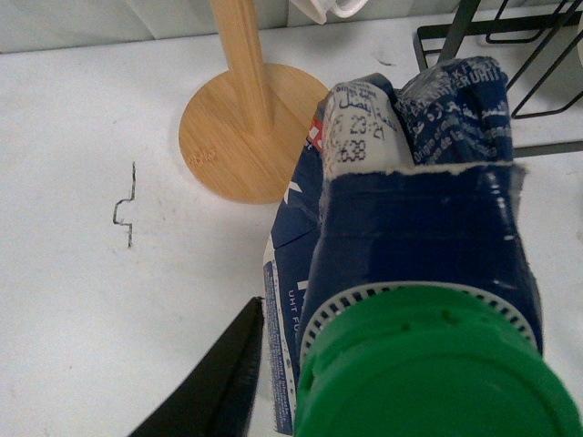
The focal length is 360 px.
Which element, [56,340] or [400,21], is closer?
[56,340]

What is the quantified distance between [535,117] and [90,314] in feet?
1.18

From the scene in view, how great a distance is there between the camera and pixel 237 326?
8.4 centimetres

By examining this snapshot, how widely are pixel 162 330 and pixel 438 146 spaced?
231 mm

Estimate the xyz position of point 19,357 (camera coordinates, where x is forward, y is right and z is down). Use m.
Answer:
(0.241, -0.182, 0.089)

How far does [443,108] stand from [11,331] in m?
0.30

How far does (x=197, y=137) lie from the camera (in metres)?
0.28

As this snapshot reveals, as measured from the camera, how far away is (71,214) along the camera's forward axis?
276 mm

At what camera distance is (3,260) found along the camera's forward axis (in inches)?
10.44

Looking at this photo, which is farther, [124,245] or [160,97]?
[160,97]

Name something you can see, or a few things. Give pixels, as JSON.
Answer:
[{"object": "green cap", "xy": [437, 373]}]

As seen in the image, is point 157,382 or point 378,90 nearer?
point 378,90

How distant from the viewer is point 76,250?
0.870 ft

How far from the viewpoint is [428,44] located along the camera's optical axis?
0.31 m

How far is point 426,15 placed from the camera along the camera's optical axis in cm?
32.7

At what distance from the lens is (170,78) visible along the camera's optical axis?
31.8cm

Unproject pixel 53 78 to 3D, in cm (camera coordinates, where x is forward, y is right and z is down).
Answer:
(32.3, -21.4, -13.1)

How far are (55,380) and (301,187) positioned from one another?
22.5 centimetres
